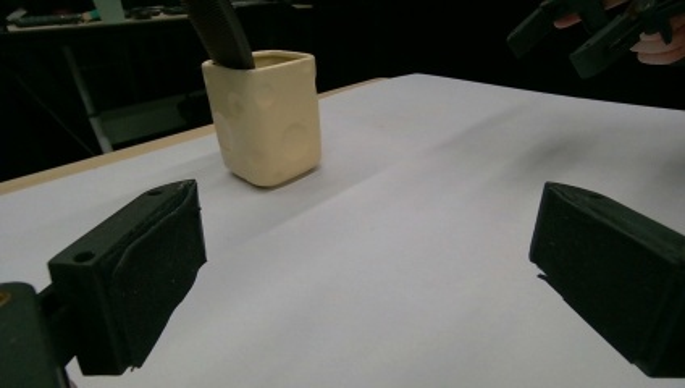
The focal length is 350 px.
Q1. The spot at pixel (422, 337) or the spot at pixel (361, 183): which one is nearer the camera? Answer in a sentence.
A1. The spot at pixel (422, 337) is nearer the lens.

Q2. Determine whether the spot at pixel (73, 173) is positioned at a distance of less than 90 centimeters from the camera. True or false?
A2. True

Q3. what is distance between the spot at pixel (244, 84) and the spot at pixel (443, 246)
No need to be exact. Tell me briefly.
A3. Approximately 20 centimeters.

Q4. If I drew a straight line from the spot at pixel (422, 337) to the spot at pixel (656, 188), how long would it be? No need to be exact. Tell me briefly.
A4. About 28 centimeters apart.

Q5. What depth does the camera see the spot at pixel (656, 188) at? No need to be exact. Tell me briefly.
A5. Estimated at 32 centimeters.

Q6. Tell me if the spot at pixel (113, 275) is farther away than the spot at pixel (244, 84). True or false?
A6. False

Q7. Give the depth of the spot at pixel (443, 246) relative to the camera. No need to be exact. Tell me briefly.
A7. About 26 centimeters from the camera.

